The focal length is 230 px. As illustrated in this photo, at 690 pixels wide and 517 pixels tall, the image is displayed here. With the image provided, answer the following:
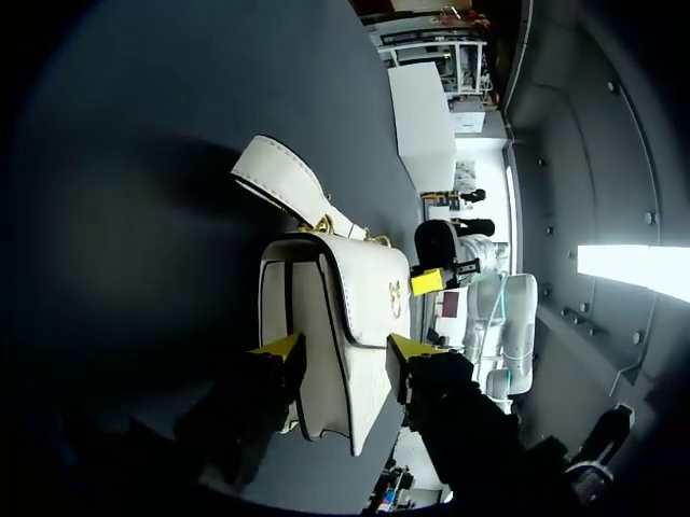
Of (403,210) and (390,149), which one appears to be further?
(403,210)

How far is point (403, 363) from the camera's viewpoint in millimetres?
84

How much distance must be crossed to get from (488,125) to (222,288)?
5.854 metres

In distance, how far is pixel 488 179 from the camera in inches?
172.34

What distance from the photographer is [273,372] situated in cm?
6.8

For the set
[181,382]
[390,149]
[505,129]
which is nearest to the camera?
[181,382]

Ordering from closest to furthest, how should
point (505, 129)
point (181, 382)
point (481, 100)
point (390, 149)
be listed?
1. point (181, 382)
2. point (390, 149)
3. point (481, 100)
4. point (505, 129)

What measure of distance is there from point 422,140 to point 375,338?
513 millimetres

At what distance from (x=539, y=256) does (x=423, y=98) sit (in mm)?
4675

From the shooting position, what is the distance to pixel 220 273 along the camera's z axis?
101mm

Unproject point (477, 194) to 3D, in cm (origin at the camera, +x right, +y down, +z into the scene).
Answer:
(288.7, -136.1, 424.8)

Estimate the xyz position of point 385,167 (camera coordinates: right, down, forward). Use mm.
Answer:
(74, -163, 389)

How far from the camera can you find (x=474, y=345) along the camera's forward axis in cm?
158.0

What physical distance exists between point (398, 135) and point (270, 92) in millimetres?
470

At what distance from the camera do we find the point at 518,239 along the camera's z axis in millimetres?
3852

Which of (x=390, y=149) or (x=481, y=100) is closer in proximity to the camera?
(x=390, y=149)

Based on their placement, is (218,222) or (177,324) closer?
(177,324)

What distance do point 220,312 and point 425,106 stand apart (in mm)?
622

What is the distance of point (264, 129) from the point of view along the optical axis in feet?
0.399

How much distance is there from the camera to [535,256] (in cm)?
342.7

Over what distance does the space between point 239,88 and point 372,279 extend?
14.5cm

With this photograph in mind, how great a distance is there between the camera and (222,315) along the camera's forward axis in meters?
0.100

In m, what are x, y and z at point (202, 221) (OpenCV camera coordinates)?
(-0.066, -0.016, 0.090)
